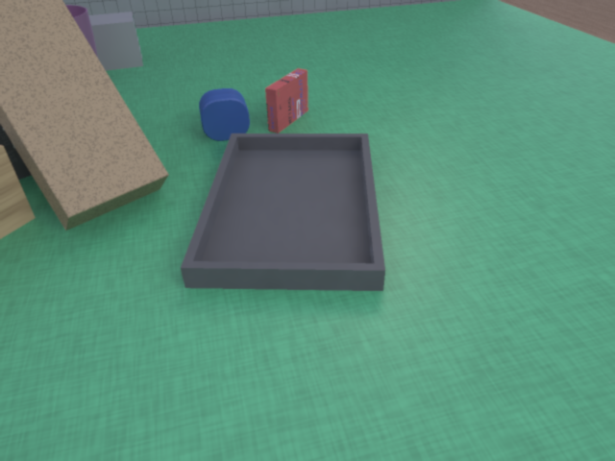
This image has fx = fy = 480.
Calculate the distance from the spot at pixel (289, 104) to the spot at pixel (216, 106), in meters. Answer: 0.067
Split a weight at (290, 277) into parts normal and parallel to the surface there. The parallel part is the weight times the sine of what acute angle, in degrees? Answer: 90
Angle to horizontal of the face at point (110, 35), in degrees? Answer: 90
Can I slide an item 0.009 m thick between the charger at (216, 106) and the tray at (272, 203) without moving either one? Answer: Yes.
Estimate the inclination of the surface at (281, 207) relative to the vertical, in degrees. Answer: 90
